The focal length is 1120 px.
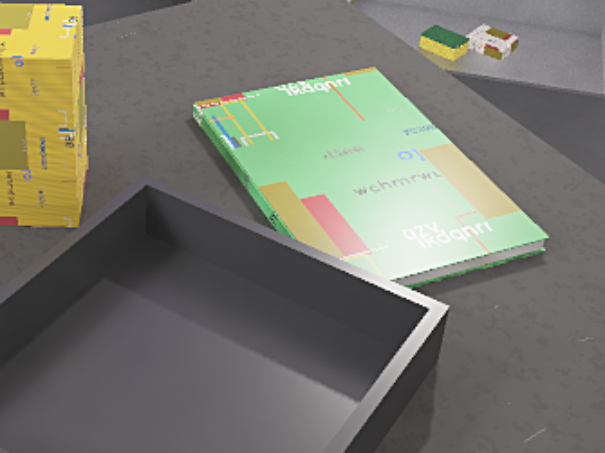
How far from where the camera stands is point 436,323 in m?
0.600

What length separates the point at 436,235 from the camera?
70.6 centimetres

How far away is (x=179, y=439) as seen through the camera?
1.875 ft

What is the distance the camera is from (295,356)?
625 millimetres

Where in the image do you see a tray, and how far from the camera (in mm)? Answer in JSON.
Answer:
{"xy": [168, 397], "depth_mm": 592}

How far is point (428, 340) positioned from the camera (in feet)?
1.960

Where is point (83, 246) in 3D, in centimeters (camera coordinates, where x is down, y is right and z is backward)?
(1.2, -12.5, -63.4)

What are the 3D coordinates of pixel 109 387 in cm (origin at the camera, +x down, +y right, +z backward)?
(8.5, -10.3, -59.4)

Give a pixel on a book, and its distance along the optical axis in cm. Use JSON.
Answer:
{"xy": [367, 179], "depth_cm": 74.6}

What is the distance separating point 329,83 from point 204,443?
1.145 ft

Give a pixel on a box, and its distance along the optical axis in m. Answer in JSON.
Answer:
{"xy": [17, 112], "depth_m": 0.642}

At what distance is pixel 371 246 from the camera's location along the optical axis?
69.2 cm

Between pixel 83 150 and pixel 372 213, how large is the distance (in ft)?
0.625

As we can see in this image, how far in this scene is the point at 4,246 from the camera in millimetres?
679

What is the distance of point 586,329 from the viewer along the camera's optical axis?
66.8 centimetres

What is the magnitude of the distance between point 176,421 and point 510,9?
212.5 centimetres

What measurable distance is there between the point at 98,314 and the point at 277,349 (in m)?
0.104
